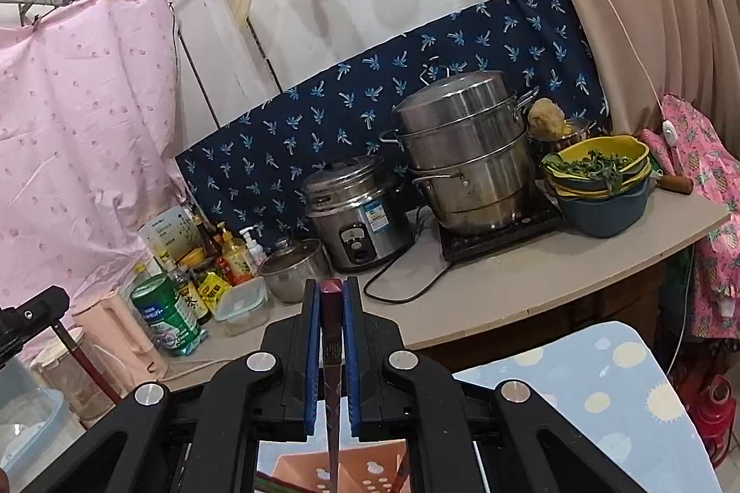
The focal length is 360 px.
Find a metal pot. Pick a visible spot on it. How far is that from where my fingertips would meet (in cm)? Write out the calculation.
Where the fingertips would meet: at (335, 301), depth ≈ 12.9 cm
Metal pot: at (293, 264), depth ≈ 89.9 cm
Forward = object depth − fingertip depth = 89.9 − 12.9 = 77.0 cm
Right of the fingertips ≈ -10.1 cm
Down from the fingertips ≈ 12.0 cm
Distance = √(forward² + right² + down²) = √(77.0² + (-10.1)² + 12.0²) = 78.6 cm
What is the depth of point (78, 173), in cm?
86.5
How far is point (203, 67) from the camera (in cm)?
124.3
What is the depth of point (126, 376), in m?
0.633
